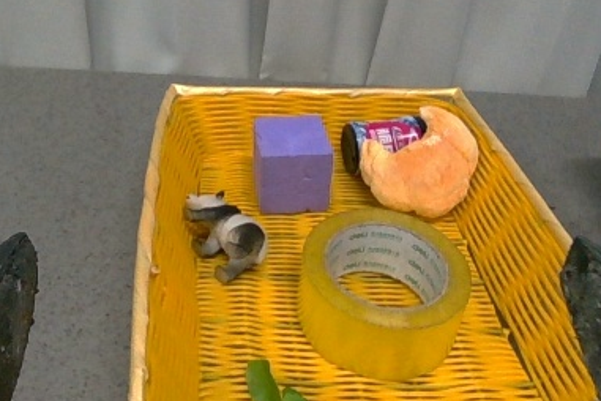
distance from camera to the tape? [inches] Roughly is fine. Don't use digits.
Fifteen inches.
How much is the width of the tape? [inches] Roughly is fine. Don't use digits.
Four inches.
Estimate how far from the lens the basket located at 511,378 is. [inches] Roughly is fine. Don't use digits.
Sixteen inches.
